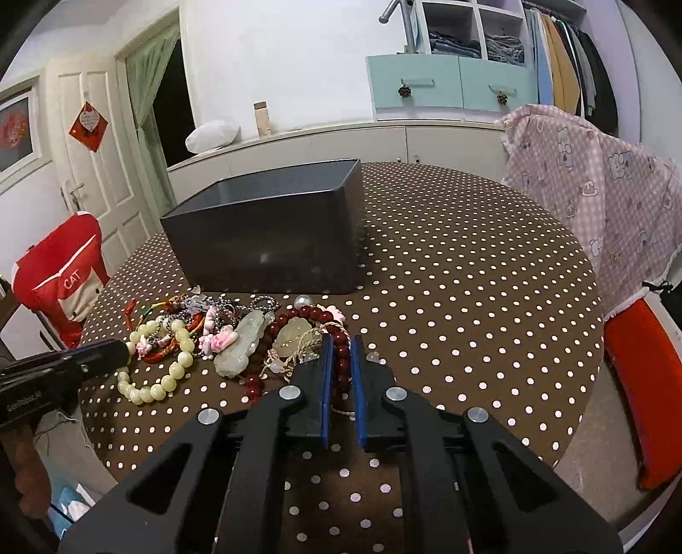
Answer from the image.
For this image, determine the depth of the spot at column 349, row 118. 120.9 cm.
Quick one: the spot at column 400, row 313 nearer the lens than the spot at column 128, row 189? Yep.
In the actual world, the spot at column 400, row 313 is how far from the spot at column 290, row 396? 9.4 cm.
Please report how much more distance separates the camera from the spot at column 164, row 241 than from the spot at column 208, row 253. 14.3 cm.
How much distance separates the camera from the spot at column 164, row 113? 157.3 cm.
